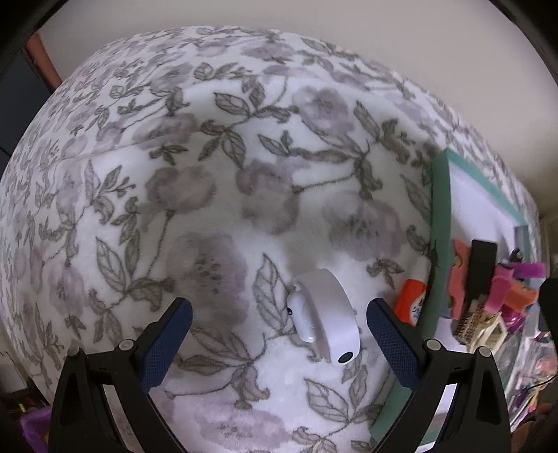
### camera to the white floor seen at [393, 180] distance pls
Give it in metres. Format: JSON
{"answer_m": 0.171}

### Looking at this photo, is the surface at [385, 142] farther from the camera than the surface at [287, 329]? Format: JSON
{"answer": true}

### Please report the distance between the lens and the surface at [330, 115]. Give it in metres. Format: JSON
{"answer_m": 0.183}

